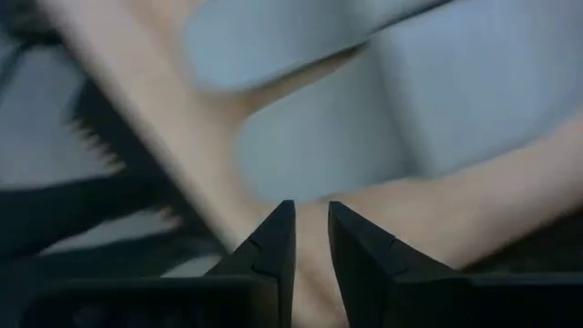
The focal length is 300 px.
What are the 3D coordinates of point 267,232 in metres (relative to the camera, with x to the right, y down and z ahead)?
(-0.006, 0.018, 0.078)

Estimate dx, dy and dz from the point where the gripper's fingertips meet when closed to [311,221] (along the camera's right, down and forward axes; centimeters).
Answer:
(0.7, 3.0, 13.8)

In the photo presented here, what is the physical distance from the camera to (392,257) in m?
0.067

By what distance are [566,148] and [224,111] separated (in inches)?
10.00

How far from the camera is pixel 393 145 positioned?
0.641ft

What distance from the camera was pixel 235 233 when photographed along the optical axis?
0.930 ft

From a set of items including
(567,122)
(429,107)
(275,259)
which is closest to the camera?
(275,259)

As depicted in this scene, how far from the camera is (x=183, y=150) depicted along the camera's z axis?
28.8 centimetres

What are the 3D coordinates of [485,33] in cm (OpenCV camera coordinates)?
(9.9, -6.6, 14.9)

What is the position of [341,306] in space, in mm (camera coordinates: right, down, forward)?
(44, 124, 258)

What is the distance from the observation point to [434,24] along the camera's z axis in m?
0.152

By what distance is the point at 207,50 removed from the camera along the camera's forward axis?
0.229m

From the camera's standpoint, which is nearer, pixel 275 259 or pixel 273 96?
pixel 275 259

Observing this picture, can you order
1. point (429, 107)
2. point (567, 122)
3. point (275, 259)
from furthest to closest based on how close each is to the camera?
point (567, 122) → point (429, 107) → point (275, 259)

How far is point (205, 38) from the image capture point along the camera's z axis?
0.227 m

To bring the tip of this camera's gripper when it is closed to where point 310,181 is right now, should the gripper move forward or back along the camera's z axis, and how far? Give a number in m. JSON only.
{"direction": "forward", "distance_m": 0.109}

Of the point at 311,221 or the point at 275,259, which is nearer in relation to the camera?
the point at 275,259

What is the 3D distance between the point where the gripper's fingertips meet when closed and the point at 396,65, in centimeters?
10.5

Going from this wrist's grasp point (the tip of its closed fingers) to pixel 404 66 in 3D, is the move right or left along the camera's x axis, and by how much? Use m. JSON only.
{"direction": "right", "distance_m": 0.051}

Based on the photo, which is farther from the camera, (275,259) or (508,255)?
(508,255)

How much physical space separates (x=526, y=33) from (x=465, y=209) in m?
0.119

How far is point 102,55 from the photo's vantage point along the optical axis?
0.981 ft

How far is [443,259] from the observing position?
0.228 meters

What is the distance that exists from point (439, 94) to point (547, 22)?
0.071 metres

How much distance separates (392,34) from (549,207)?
0.534 feet

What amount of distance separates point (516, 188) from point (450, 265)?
7.4 centimetres
